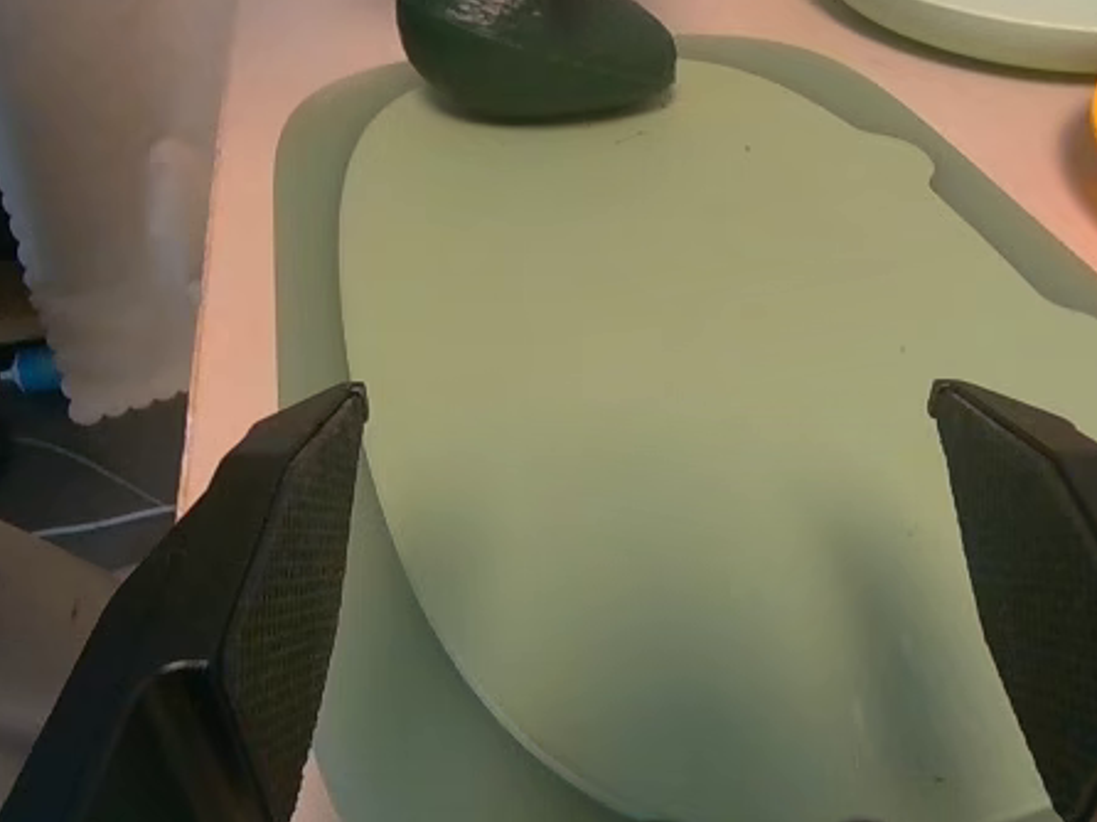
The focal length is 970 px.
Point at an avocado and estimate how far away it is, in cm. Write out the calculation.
Location: (510, 50)
Edge pixels: (399, 25), (662, 25)
Span in the image = 662 − 399 = 263 px
True span ≈ 8.6 cm
Distance from the camera = focal length × true span / span in the image = 970 × 8.6 / 263 = 31.7 cm
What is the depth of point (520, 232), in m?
0.27
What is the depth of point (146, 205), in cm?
107.3
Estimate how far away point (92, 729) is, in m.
0.07
